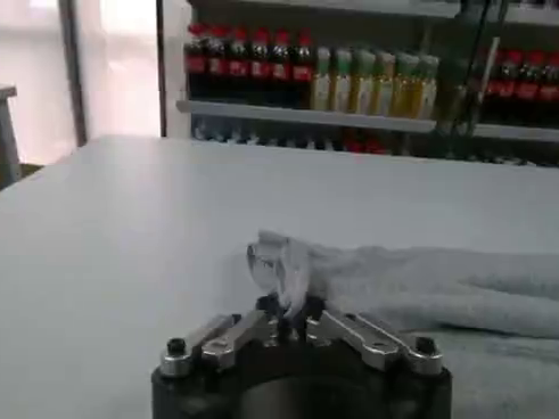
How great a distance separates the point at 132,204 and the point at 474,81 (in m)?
1.15

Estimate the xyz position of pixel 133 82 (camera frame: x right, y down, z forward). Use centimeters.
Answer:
(-73.5, -63.9, 187.0)

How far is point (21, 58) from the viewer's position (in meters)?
1.84

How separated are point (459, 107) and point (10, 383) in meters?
1.29

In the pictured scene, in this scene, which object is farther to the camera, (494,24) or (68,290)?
(494,24)

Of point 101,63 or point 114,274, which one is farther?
point 101,63

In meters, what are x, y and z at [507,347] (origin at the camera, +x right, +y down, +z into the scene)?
(0.122, 0.074, 0.203)

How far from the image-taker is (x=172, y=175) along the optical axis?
41.7 centimetres

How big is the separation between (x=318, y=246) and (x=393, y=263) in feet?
0.18

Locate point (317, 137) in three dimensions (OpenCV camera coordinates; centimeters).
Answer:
(15.2, -29.4, 154.2)

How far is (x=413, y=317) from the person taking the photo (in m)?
0.22

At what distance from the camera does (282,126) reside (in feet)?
5.04

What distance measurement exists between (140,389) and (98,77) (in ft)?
6.68

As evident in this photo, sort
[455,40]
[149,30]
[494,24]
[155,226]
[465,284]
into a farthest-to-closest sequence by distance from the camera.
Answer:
[149,30], [455,40], [494,24], [155,226], [465,284]

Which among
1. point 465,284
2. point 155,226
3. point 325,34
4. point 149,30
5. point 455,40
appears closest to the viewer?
point 465,284

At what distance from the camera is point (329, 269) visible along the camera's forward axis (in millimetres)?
259

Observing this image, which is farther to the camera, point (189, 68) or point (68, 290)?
point (189, 68)

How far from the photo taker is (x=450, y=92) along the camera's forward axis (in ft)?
4.03

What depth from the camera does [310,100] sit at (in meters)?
1.30

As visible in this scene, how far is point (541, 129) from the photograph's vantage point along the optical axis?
1.29m

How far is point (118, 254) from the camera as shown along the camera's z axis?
0.26m

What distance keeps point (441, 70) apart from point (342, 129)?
1.311ft

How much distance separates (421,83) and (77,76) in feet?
5.26
